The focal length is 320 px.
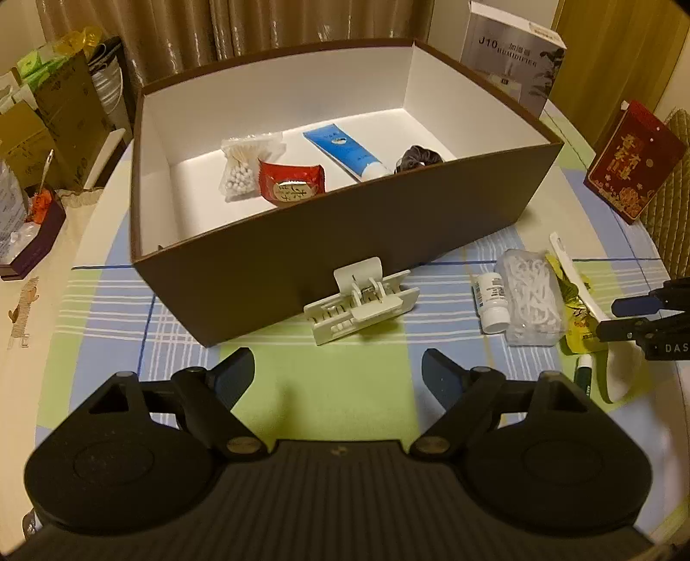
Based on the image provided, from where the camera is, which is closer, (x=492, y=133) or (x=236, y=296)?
(x=236, y=296)

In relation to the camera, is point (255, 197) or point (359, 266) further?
point (255, 197)

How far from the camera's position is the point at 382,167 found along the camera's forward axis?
1.015 feet

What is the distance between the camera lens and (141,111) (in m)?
0.231

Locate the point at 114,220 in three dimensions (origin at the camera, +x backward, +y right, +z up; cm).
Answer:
(-29.9, -25.6, 6.1)

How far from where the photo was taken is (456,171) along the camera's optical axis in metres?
0.190

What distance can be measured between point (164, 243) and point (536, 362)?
1.037 ft

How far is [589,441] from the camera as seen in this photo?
0.156 feet

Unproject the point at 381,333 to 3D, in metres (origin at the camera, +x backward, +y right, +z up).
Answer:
(-0.248, 0.033, -0.046)

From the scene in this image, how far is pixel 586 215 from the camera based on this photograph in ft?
1.110

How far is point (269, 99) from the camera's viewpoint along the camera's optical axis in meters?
0.333

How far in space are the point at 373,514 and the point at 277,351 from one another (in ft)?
0.661

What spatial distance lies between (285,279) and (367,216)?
0.212ft

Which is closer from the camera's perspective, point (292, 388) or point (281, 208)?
point (281, 208)

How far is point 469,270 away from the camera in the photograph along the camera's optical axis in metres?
0.283

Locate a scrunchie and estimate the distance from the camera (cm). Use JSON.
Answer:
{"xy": [416, 157], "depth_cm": 31.2}

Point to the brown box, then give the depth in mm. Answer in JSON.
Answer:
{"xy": [328, 255], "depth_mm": 202}

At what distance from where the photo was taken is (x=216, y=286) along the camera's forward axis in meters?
0.177

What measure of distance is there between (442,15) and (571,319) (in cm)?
124.6
